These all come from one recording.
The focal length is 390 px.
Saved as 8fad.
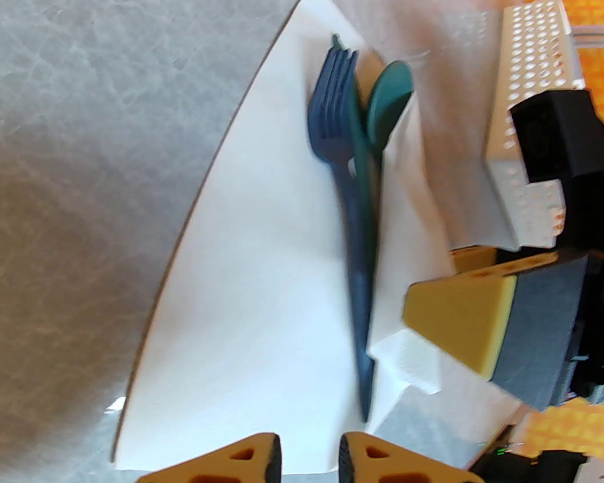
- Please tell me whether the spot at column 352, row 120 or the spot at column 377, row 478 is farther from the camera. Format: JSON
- {"value": "spot at column 352, row 120"}
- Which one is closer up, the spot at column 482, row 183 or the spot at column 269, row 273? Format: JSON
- {"value": "spot at column 269, row 273"}
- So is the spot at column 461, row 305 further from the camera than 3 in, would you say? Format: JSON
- {"value": true}
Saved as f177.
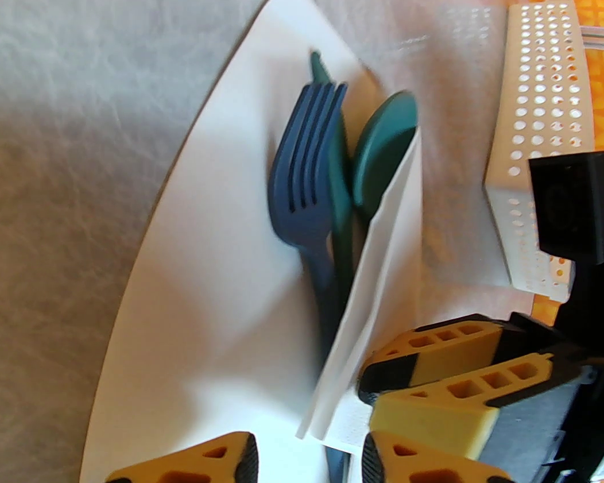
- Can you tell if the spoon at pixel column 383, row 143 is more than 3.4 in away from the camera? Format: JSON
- {"value": true}
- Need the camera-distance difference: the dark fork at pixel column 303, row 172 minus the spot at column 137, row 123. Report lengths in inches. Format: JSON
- {"value_in": 1.3}
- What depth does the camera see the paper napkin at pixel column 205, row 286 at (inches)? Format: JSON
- {"value_in": 3.7}
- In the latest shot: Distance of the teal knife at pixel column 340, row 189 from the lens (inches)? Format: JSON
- {"value_in": 4.8}
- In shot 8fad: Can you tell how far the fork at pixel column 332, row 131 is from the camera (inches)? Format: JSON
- {"value_in": 5.8}
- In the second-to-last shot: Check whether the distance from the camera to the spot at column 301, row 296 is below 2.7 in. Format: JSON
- {"value": false}
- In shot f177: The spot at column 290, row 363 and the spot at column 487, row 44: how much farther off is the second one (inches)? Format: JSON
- {"value_in": 5.1}
